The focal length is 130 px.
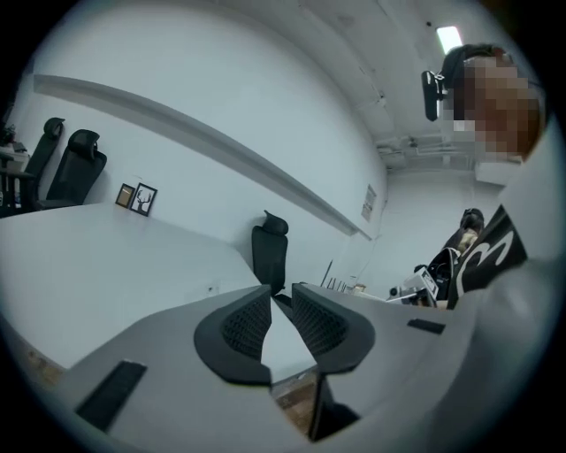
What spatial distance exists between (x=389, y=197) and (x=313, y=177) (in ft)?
6.709

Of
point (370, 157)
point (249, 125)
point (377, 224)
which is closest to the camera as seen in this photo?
point (249, 125)

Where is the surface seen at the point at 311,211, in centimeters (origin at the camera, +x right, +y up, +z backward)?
(32.2, 14.4, -142.5)

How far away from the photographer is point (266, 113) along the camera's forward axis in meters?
0.861

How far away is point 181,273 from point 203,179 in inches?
28.70

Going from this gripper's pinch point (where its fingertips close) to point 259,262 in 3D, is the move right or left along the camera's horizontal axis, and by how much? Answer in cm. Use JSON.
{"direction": "left", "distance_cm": 16.8}

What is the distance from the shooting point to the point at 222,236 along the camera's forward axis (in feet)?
3.242

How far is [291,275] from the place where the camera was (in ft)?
4.630

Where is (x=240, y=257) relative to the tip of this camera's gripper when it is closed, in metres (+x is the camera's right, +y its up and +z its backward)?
(-0.267, -0.159, -0.696)

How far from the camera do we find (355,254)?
79.01 inches

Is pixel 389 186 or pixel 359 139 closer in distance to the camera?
pixel 359 139

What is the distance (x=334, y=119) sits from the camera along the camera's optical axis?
124.9 centimetres

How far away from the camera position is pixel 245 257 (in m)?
1.109

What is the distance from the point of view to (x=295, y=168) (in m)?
1.071

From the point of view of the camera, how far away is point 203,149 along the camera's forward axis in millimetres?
813

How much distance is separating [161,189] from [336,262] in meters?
2.128

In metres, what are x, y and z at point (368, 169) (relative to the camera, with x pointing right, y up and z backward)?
(1.315, 0.837, -1.746)

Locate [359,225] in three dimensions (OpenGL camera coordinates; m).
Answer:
(1.116, -0.014, -1.768)

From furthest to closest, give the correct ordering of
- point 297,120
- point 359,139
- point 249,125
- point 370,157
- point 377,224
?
point 377,224, point 370,157, point 359,139, point 297,120, point 249,125

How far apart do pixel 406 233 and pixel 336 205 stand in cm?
153.7

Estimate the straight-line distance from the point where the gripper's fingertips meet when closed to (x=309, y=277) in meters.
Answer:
1.631

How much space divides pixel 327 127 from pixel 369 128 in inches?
43.39

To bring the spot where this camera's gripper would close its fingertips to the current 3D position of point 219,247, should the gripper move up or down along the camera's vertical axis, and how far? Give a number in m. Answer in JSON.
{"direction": "down", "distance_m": 0.099}

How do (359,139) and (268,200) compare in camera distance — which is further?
(359,139)

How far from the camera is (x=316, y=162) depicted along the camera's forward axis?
118.1cm

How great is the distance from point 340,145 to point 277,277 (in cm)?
155.5

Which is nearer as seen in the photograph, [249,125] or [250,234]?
[249,125]
